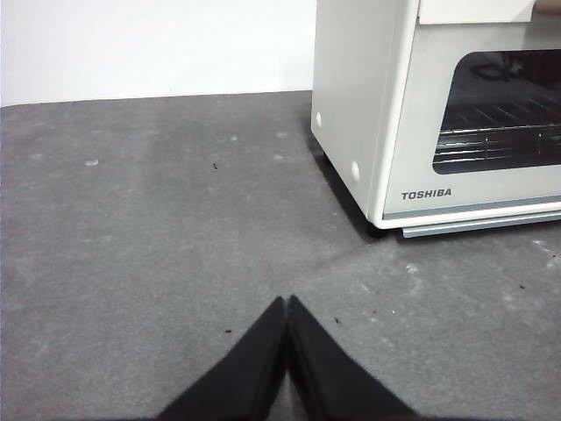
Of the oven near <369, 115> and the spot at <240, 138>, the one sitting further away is the spot at <240, 138>.
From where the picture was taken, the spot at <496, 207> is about 330 mm away.
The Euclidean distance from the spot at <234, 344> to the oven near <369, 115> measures 188 mm.
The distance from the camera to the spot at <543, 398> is 227 mm.
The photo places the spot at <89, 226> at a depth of 363 mm.
